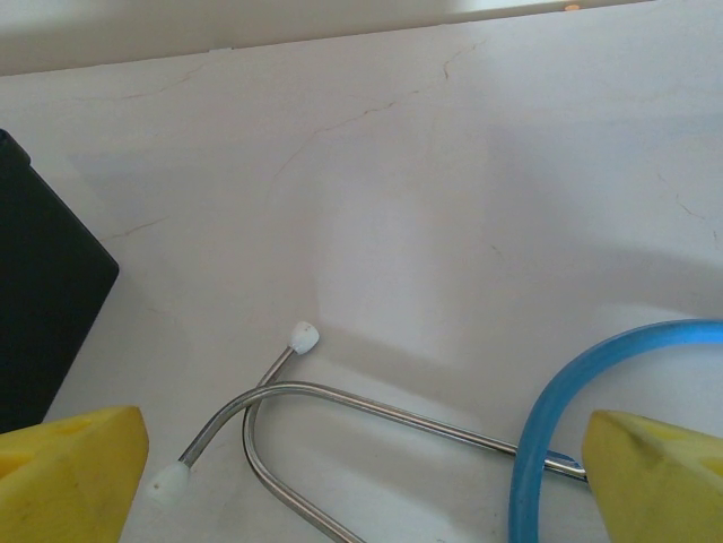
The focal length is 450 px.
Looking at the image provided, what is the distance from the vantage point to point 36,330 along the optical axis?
0.611 feet

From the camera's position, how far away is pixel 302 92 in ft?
1.078

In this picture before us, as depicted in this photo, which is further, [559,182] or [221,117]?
[221,117]

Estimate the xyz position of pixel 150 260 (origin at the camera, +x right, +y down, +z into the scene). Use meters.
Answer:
(-0.113, -0.006, 0.240)

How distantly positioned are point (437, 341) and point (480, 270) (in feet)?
0.134

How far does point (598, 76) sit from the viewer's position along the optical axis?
0.280m

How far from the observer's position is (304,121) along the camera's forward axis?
30.2cm

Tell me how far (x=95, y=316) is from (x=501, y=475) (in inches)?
7.80

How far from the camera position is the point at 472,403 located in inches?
6.40

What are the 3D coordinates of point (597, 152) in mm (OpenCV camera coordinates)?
(127, -64, 236)

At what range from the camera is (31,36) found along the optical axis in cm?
45.3

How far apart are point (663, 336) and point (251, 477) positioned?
155mm

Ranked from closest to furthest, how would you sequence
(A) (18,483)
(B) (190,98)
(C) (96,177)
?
(A) (18,483) → (C) (96,177) → (B) (190,98)

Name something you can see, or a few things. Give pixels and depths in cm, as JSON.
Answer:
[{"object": "stethoscope", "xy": [340, 396], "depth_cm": 17.0}]

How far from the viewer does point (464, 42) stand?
335 mm

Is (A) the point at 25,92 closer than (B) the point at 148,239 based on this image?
No

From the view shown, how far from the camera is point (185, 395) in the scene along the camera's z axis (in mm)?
184

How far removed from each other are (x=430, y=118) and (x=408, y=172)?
0.178ft
